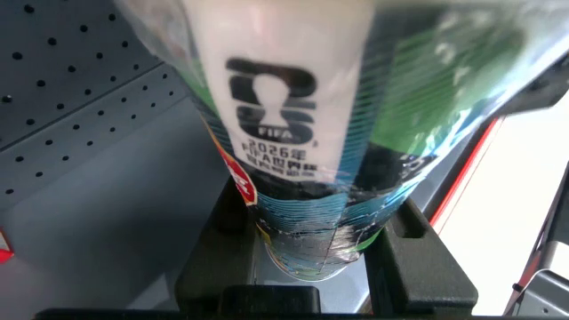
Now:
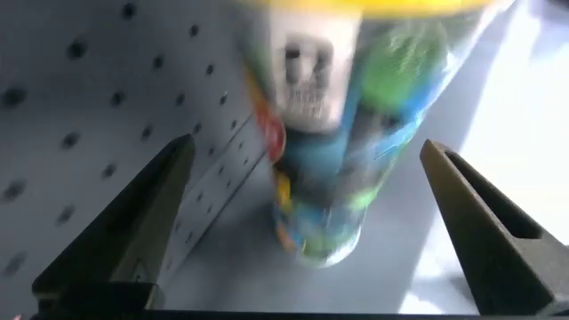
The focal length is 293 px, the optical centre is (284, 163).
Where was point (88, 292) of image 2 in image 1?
on the gripper
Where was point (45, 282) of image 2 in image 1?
on the gripper
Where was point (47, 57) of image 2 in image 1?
out of view
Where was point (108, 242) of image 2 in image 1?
on the gripper
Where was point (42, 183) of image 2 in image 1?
out of view
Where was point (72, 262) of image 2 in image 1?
on the gripper
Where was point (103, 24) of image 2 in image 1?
out of view
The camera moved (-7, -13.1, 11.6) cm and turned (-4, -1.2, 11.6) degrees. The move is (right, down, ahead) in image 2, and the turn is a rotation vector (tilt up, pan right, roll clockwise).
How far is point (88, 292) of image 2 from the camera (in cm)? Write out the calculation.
Match in image 1: it moves with the camera, so can't triangulate
Estimated depth ≈ 6.3 cm
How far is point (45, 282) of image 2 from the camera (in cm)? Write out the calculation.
Match in image 1: it moves with the camera, so can't triangulate
Estimated depth ≈ 6.5 cm
